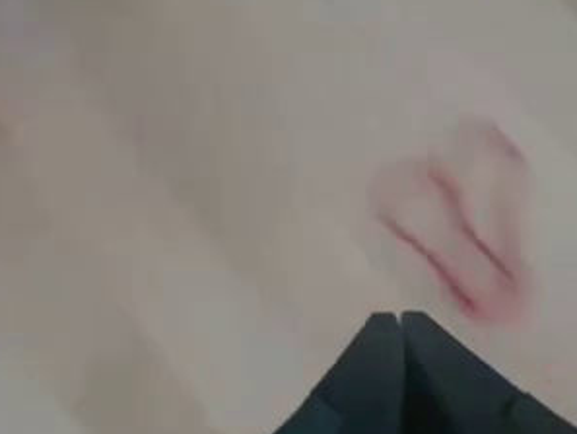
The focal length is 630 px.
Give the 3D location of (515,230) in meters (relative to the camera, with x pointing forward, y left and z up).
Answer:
(0.257, -0.095, -0.006)

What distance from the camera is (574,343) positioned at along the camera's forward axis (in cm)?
24.0

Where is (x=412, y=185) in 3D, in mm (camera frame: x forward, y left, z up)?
(271, -54, 13)

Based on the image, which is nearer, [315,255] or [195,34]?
[315,255]

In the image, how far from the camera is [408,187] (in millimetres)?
271

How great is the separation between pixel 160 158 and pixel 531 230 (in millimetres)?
169

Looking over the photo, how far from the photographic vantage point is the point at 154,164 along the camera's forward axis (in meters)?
0.300

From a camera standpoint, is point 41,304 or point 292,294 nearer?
point 292,294

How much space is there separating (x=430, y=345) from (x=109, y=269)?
0.745 ft

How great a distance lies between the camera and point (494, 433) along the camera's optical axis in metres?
0.063

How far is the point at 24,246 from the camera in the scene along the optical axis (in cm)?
30.3

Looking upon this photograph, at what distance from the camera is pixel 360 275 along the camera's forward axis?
26.6 cm

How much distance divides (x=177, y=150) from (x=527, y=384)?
0.184m

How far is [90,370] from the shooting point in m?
0.280

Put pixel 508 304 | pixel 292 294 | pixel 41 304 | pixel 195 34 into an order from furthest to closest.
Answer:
1. pixel 195 34
2. pixel 41 304
3. pixel 292 294
4. pixel 508 304

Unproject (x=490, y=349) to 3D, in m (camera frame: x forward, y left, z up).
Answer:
(0.247, -0.081, -0.053)

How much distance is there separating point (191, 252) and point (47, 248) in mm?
70

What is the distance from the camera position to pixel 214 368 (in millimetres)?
269

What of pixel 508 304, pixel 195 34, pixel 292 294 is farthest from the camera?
pixel 195 34

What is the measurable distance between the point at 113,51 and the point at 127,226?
0.296ft

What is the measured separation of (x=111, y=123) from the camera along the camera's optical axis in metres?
0.310

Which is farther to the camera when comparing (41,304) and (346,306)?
(41,304)

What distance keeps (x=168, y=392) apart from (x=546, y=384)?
156 millimetres
